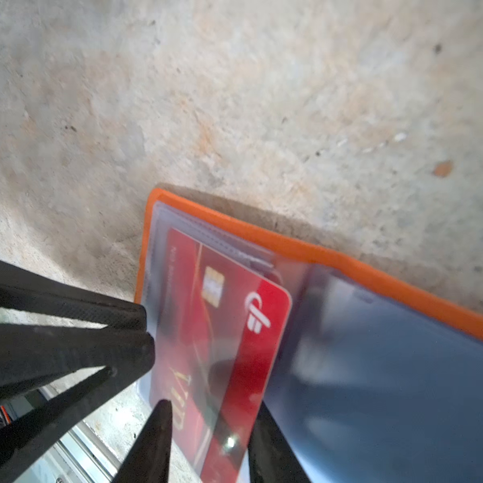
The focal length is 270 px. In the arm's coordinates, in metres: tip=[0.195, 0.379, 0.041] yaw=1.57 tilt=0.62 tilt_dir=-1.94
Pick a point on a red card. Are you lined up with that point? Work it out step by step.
Red card: pixel (225, 309)
Going straight down, the gripper lands at: (208, 408)
Offset right in the picture ≈ 0.005 m
Offset up in the picture ≈ 0.037 m
Picture right, in the arm's axes = (cos(yaw), sin(yaw)) = (cos(1.57), sin(1.57)) = (0.001, 1.000)
Picture up, in the arm's axes = (-sin(yaw), cos(yaw)) = (-1.000, 0.001)
Move = offset right × picture right + offset up × picture up = 0.005 × (0.001, 1.000) + 0.037 × (-1.000, 0.001) = (-0.037, 0.005) m
Target = tip + move = (0.195, 0.379) + (-0.037, 0.005) = (0.158, 0.384) m
Distance to move = √((-0.037)² + 0.005²) = 0.037 m
Lined up (within 0.02 m)? 0.037 ≥ 0.02, so no
